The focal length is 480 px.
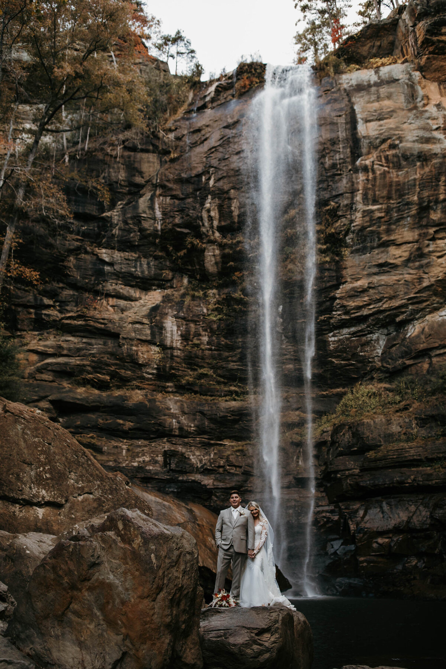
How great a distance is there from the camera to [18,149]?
18.3 metres

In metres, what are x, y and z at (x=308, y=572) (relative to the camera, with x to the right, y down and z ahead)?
(2.44, 6.80, 13.80)

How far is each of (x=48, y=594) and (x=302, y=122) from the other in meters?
20.0

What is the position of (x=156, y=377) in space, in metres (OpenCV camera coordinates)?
(-2.52, 1.62, 18.23)

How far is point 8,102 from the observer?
61.0ft

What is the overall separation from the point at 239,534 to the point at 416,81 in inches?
748

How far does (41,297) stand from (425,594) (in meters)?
15.6

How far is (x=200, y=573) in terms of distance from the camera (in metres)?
9.92

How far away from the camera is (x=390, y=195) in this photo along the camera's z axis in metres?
17.9

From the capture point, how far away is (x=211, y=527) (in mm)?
12594

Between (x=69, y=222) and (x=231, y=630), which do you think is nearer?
(x=231, y=630)

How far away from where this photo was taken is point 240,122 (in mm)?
20797

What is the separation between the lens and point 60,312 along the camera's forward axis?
1833cm

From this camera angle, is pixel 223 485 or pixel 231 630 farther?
pixel 223 485

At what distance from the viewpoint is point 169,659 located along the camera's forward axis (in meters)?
4.25

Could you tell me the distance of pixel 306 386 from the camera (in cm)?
1823

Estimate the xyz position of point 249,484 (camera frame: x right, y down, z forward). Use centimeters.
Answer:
(89, 497, 1596)

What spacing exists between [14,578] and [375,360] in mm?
14753

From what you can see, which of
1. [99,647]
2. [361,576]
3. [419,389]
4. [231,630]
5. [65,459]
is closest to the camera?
[99,647]

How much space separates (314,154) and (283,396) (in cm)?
978

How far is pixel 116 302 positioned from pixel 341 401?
9395 mm

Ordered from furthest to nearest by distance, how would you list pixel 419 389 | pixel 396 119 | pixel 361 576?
pixel 396 119
pixel 419 389
pixel 361 576

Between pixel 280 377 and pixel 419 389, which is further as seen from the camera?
pixel 280 377
